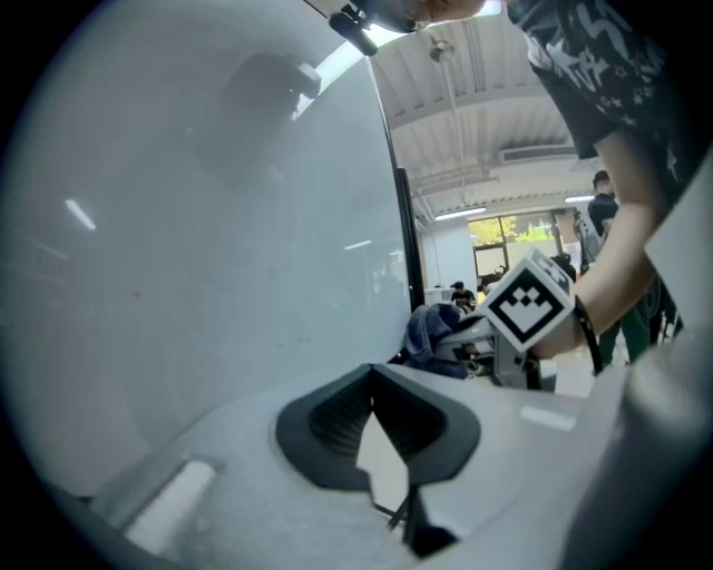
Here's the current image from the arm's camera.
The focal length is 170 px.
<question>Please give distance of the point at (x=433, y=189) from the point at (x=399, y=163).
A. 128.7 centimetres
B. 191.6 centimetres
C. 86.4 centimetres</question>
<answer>C. 86.4 centimetres</answer>
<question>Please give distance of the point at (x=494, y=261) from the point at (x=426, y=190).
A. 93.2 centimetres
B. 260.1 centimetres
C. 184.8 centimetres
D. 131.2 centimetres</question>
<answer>B. 260.1 centimetres</answer>
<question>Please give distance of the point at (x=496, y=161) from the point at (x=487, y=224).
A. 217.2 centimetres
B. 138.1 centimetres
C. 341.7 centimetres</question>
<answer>A. 217.2 centimetres</answer>
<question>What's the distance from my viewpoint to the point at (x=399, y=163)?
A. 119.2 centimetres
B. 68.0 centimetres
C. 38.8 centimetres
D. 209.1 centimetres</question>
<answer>D. 209.1 centimetres</answer>
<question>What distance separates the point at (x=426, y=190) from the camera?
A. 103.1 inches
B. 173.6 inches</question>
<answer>A. 103.1 inches</answer>
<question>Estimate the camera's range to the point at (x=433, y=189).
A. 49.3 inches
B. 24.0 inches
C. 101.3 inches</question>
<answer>C. 101.3 inches</answer>
